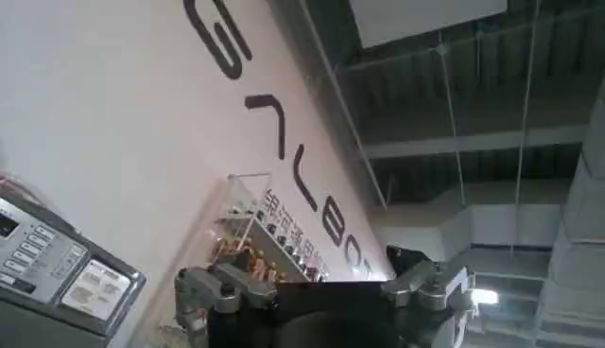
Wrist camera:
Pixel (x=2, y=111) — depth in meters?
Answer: 1.081 m.
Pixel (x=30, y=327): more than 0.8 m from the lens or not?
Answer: Nope.
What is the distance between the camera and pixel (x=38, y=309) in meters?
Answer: 0.494 m.
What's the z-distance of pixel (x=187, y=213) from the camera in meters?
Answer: 1.730 m.
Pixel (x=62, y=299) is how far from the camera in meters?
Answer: 0.520 m.
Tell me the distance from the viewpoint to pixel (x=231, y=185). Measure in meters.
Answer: 2.013 m.
